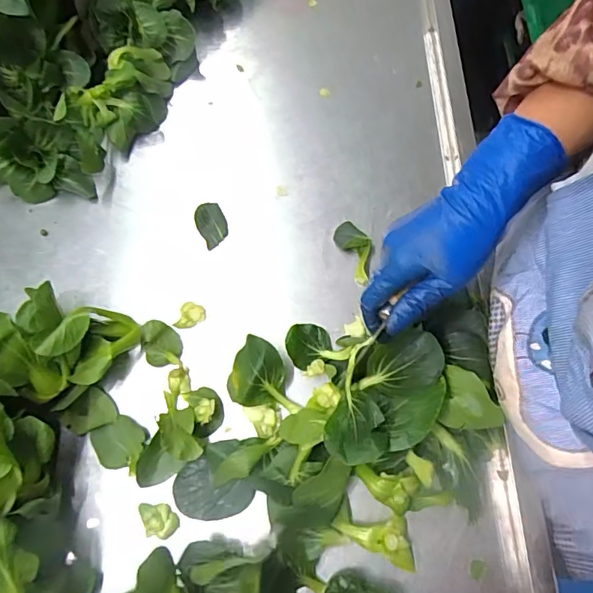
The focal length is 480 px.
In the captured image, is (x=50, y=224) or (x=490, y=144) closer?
(x=490, y=144)

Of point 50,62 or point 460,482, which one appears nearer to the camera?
point 460,482

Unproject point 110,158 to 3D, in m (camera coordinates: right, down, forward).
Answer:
(-0.202, -0.150, 0.519)

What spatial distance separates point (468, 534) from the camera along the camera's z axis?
15.32 inches

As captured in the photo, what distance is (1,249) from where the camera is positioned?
0.486 m

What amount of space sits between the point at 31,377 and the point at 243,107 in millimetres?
336

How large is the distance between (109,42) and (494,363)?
0.496 metres

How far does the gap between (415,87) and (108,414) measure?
449 mm

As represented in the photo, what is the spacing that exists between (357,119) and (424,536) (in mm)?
401

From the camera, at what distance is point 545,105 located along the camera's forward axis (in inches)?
12.93

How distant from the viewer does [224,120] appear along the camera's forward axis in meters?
0.512

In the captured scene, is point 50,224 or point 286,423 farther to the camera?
point 50,224

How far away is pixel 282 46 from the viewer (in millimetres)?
535

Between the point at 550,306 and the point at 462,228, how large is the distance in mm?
82

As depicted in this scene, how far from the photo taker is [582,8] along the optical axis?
307mm

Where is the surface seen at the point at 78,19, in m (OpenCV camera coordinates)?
(-0.220, -0.280, 0.482)

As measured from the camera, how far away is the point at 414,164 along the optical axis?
48.6cm

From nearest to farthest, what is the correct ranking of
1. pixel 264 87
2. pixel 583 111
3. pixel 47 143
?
1. pixel 583 111
2. pixel 47 143
3. pixel 264 87

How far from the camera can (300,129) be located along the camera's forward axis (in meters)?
0.498

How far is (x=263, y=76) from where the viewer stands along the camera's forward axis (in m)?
0.519

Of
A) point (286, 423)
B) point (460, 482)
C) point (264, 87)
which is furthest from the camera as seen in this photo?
point (264, 87)

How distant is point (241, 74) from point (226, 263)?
22.0 centimetres

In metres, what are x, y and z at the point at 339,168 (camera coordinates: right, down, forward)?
(0.043, -0.130, 0.486)
